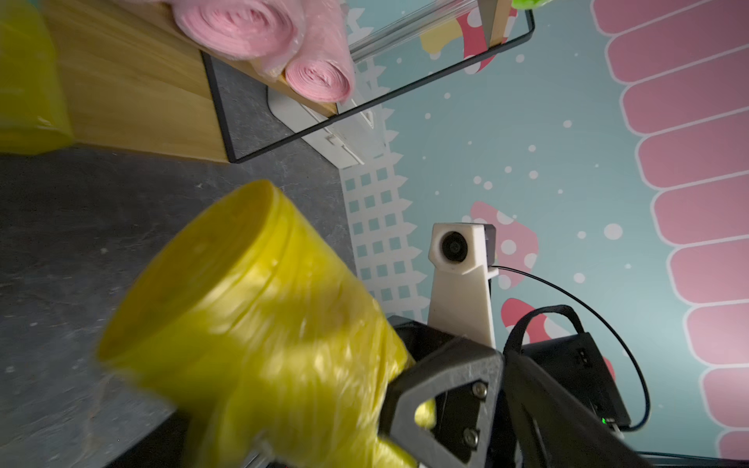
Would an on-camera flash light the yellow roll near (248,356) more strongly than the pink roll near (248,30)?
=> yes
Which side of the pink roll near (248,30) would you tap to send it away from the middle of the picture, right or left?
=> right
